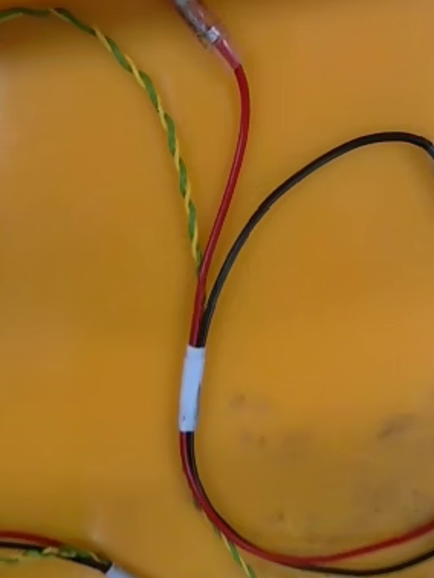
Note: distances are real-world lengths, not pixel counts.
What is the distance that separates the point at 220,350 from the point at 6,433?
0.062m

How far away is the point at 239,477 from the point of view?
160 millimetres

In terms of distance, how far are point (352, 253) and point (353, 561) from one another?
0.088m

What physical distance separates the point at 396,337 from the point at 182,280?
5.3cm

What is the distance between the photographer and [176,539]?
166mm

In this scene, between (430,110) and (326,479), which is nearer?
(430,110)

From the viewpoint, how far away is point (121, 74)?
0.427 ft

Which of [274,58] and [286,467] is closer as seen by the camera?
[274,58]

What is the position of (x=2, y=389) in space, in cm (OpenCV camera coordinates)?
(-5.6, 2.6, 15.3)

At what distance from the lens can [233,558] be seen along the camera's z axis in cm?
16.8

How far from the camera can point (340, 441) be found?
157 millimetres

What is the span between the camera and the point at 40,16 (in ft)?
0.416

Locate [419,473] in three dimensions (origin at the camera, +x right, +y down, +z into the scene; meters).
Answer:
(0.052, 0.048, 0.159)

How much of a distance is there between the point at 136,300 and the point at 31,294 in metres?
0.026

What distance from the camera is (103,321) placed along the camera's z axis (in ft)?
0.484

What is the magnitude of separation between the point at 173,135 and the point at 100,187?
2.1 centimetres

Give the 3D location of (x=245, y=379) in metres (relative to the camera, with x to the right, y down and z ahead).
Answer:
(0.007, 0.023, 0.152)

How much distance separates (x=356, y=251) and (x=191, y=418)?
5.8 centimetres

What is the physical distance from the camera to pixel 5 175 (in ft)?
0.449

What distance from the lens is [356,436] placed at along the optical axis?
0.512 feet
